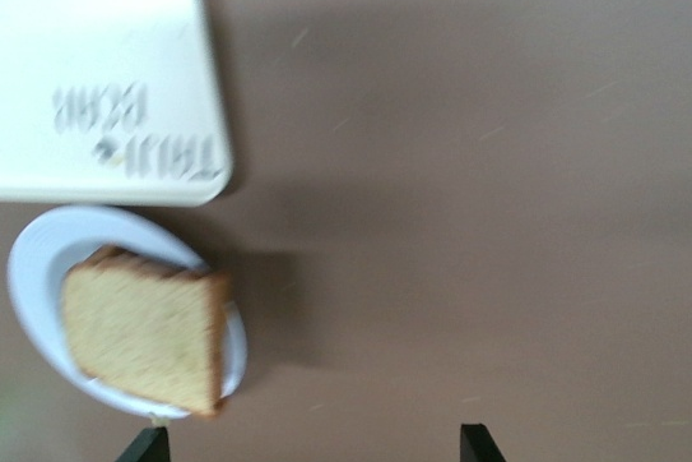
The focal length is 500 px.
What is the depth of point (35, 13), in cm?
34.4
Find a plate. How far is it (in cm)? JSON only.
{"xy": [61, 238], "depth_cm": 40.3}
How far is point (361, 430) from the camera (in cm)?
47.0
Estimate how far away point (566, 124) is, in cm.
30.1
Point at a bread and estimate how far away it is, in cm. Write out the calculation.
Location: (144, 320)
Endpoints: (63, 305), (220, 347)
Span in pixels = √((220 − 63)² + (347 − 305)²) = 163 px
Physical span ≈ 13.5 cm
Distance from the camera = focal length × physical span ÷ span in pixels = 500 × 13.5 ÷ 163 = 41.4 cm
